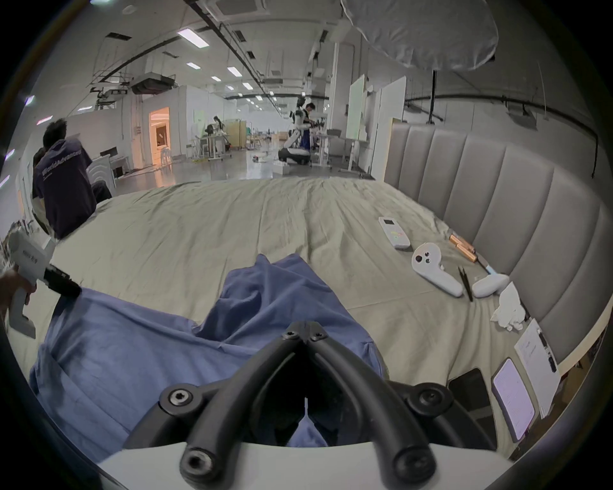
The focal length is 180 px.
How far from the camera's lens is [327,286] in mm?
270

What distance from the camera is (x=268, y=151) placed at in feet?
16.751

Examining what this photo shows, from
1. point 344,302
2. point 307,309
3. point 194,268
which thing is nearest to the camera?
point 307,309

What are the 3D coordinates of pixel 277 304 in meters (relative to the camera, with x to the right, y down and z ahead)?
(-0.038, 0.077, 0.226)

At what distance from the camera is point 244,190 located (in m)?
0.658

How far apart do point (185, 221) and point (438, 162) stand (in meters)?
0.858

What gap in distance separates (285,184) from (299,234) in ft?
1.376

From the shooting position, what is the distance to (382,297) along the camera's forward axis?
0.886ft

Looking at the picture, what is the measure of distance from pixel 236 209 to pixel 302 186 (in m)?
0.318

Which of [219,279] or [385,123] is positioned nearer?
[219,279]

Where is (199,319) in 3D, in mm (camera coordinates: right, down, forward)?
(-151, 104, 211)

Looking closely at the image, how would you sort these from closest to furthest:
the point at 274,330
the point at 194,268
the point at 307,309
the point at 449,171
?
the point at 274,330
the point at 307,309
the point at 194,268
the point at 449,171

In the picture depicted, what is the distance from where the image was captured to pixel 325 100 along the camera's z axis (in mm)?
5190

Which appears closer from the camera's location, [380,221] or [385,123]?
[380,221]

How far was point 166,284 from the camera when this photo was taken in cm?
25.1

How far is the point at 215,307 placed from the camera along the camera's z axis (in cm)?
21.2

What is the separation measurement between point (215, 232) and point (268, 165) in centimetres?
374.0

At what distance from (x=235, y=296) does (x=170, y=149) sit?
24.702 ft

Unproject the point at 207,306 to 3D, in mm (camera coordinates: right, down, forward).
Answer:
(-146, 90, 232)

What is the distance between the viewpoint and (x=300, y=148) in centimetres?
373.5

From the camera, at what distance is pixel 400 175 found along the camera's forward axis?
740 millimetres

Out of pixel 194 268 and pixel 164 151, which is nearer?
pixel 194 268

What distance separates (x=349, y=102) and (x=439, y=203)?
4.276 metres
